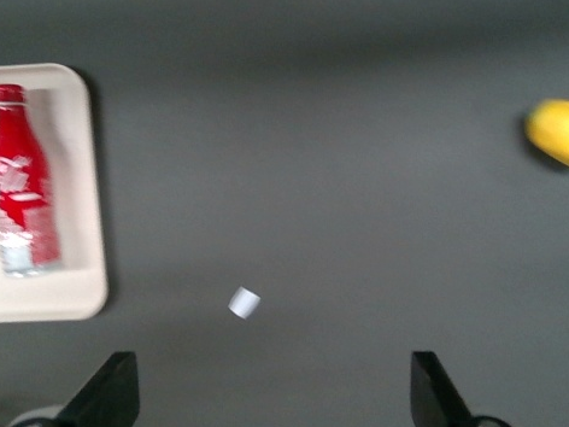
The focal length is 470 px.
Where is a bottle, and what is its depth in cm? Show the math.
Location: (18, 169)
Opposite edges: (5, 84), (33, 274)
Span in pixels = √((33 − 5)² + (274 − 84)²) = 192 px
Physical span ≈ 19.2 cm
Distance = focal length × physical span ÷ span in pixels = 470 × 19.2 ÷ 192 = 47.0 cm
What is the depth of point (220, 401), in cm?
50.9
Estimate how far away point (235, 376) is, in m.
0.51
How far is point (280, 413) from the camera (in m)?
0.51
